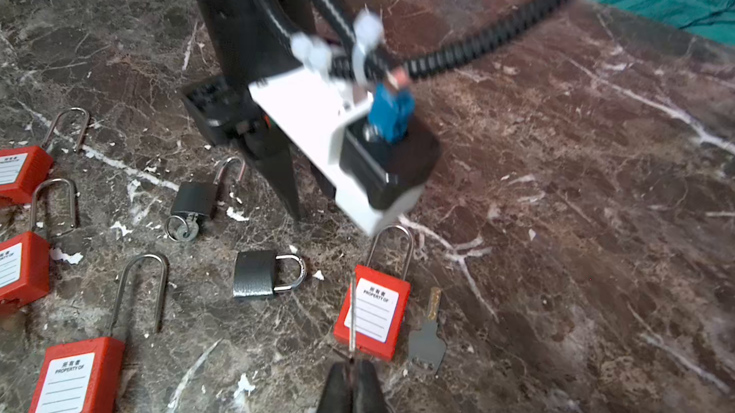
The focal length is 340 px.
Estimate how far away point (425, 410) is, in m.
0.20
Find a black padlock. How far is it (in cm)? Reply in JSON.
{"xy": [253, 281], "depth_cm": 23.9}
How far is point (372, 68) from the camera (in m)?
0.12
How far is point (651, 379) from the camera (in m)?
0.21
